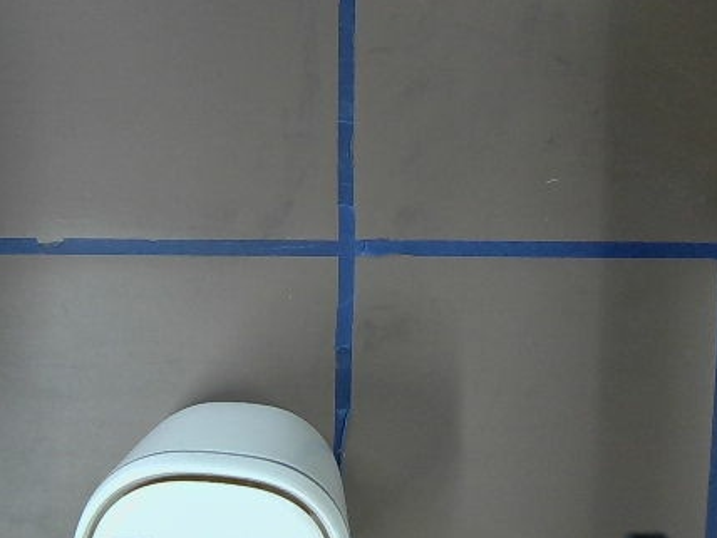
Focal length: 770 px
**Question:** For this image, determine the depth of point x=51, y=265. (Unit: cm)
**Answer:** 46.7 centimeters

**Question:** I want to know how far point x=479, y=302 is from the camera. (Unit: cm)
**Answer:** 47.9 centimeters

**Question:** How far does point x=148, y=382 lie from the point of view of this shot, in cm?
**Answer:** 47.7 centimeters

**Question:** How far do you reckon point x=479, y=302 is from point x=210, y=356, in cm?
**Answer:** 17.0 centimeters

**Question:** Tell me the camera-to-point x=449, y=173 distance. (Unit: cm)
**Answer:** 47.1 centimeters

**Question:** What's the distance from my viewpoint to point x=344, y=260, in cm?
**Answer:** 47.4 centimeters

